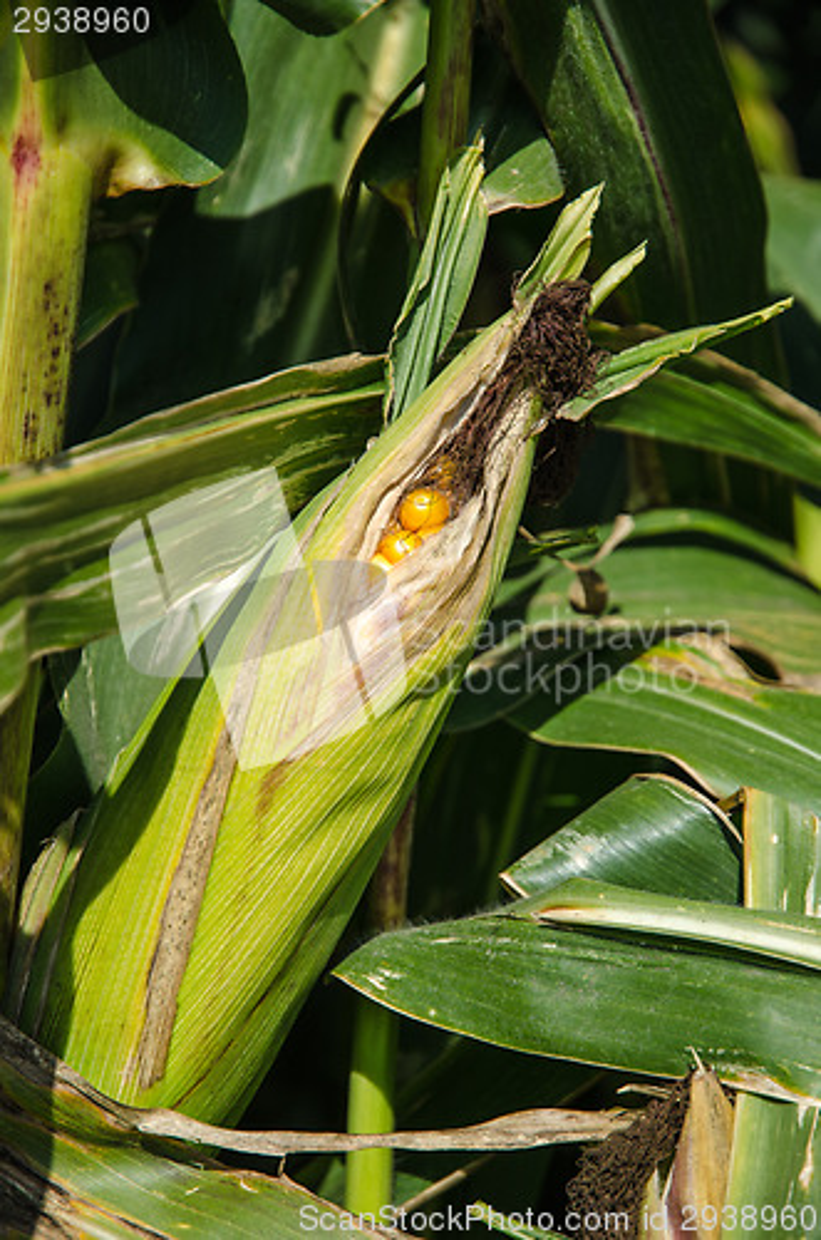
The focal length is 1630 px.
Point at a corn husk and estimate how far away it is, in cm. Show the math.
Pixel: (281, 757)
Edges: (95, 1085), (594, 192)
Size in pixels = √((594 − 95)² + (1085 − 192)²) = 1023 px
Real size ≈ 25.0 cm
Distance from the camera = focal length × real size ÷ size in pixels = 1630 × 25.0 ÷ 1023 = 39.8 cm
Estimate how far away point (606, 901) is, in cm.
41.9
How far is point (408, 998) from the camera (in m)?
0.43
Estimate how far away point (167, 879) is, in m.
0.40
